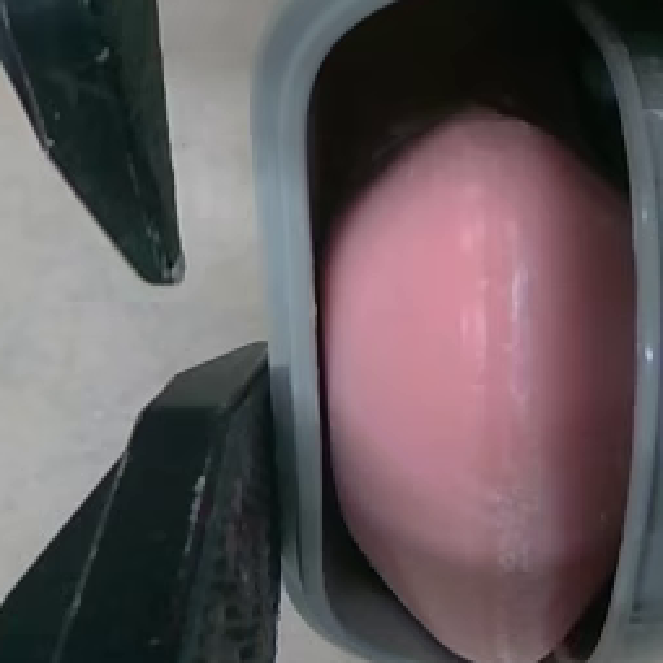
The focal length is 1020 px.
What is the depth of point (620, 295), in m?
0.070
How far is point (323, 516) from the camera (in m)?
0.081
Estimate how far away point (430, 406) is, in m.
0.069
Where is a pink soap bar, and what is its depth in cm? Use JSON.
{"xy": [479, 266], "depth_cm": 6.7}
